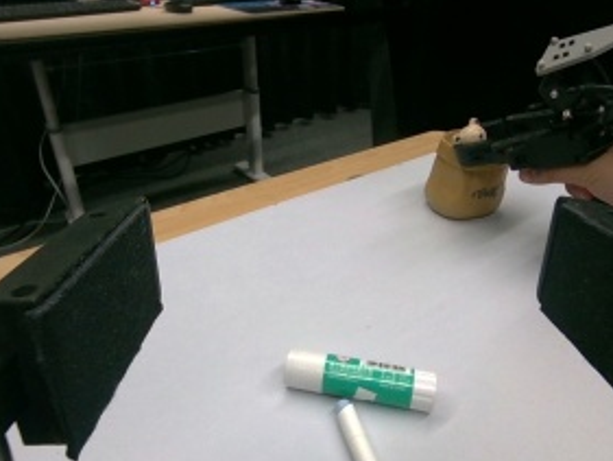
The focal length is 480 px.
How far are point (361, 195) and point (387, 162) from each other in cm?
15.4

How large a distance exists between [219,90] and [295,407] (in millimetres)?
2137

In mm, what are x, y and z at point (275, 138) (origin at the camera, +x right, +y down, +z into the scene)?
(-158, -478, 2501)

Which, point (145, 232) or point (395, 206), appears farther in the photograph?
point (395, 206)

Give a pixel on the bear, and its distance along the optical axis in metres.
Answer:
(472,132), 0.463 metres

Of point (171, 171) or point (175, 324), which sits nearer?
point (175, 324)

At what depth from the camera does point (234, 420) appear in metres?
0.295

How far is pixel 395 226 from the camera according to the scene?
1.646ft

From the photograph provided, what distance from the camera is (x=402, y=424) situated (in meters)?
0.291

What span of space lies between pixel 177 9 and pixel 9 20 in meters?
0.418

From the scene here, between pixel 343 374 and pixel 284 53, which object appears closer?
pixel 343 374

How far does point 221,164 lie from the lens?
2.238 meters

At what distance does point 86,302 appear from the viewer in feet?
0.246

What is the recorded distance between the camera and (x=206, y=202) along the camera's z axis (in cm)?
58.7

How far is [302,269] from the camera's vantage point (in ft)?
1.421

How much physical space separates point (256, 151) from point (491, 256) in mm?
1640

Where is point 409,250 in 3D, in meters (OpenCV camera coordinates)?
(0.100, 0.019, 0.461)

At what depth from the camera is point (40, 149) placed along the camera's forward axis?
1.663 metres
